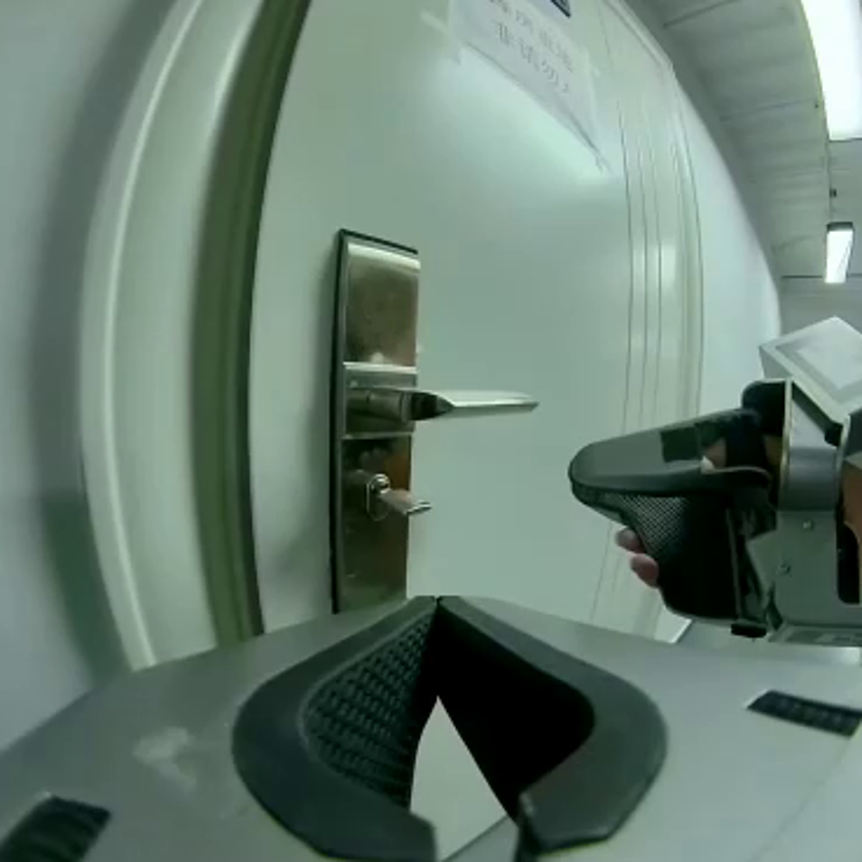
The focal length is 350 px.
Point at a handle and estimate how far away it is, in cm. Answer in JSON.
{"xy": [398, 405], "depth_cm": 22.8}
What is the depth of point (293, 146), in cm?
20.7
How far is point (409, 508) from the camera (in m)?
0.28
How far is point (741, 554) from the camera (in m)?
0.14
